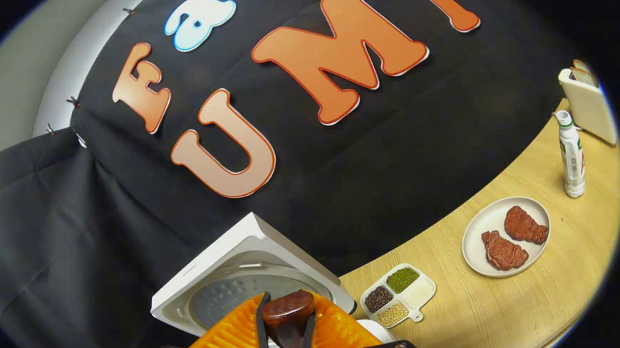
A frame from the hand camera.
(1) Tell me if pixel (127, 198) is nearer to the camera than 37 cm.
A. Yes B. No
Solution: B
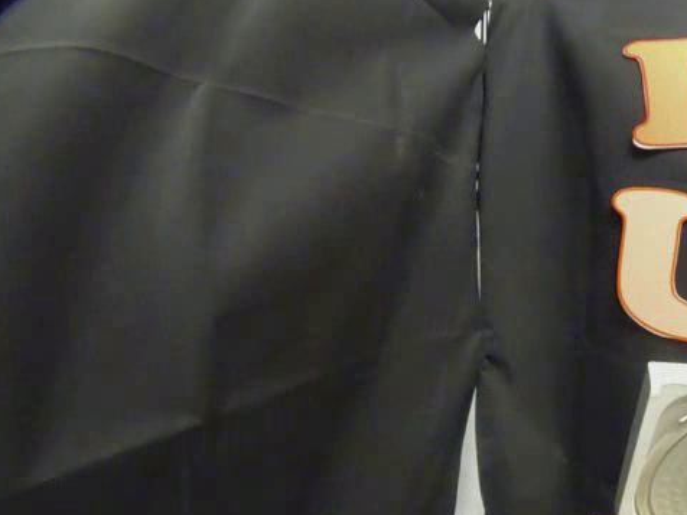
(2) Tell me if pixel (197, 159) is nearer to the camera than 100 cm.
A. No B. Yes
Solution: B
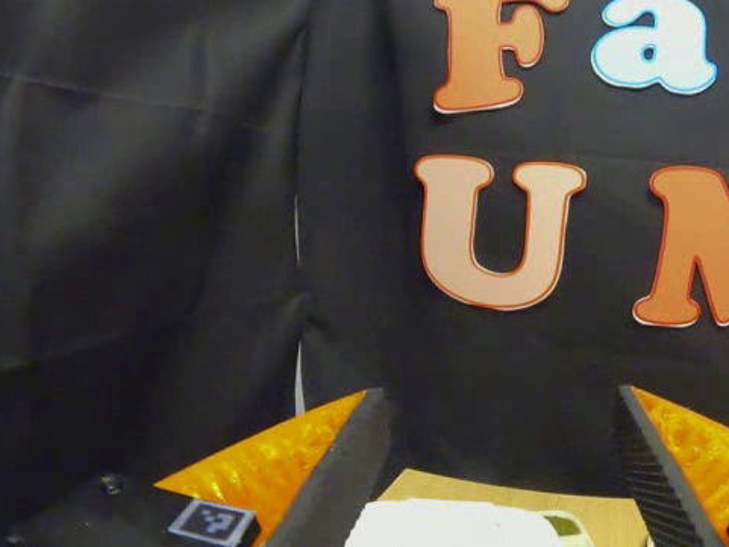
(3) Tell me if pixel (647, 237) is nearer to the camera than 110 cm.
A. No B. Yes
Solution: B
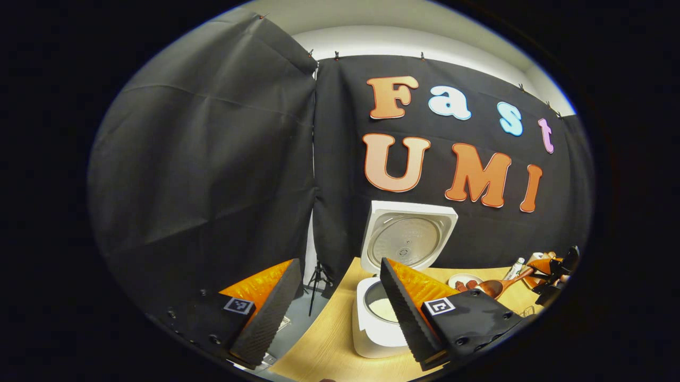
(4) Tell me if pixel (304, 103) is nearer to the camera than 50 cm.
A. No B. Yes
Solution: A
